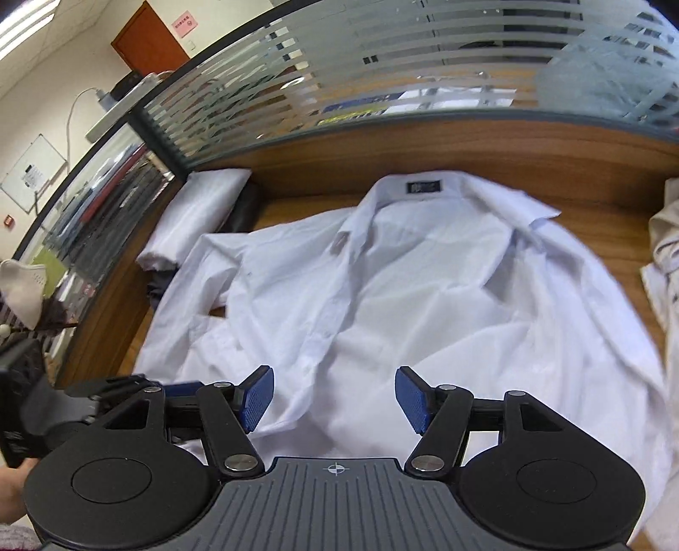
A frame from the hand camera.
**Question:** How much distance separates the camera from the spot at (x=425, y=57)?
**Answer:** about 30.0 centimeters

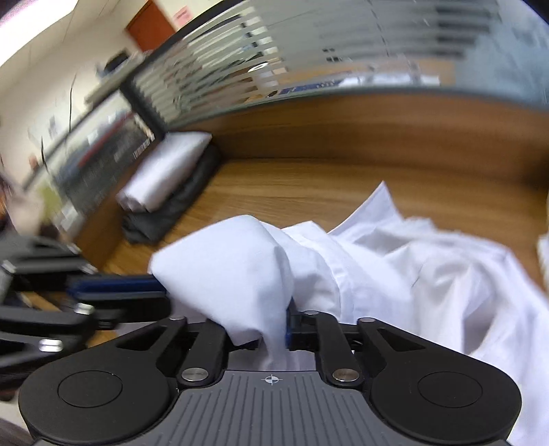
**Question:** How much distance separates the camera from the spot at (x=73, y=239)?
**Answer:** about 55.7 centimeters

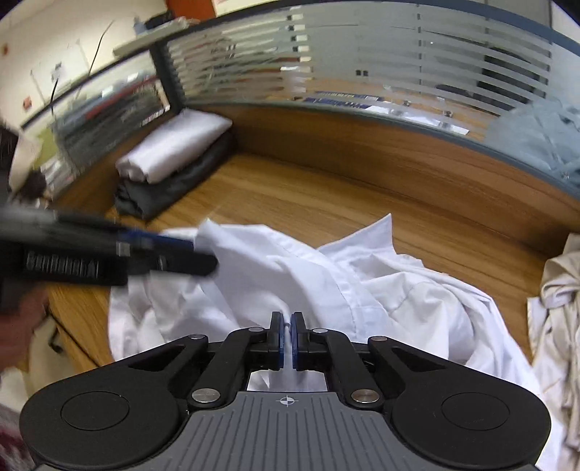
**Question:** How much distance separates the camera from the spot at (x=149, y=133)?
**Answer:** about 62.8 centimeters

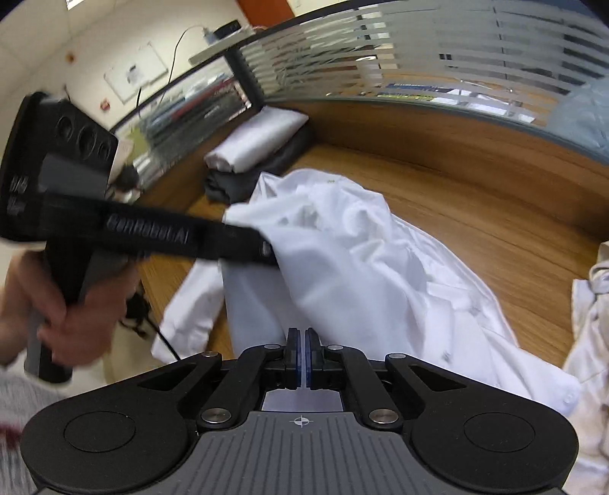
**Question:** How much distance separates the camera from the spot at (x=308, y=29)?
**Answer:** about 43.2 centimeters

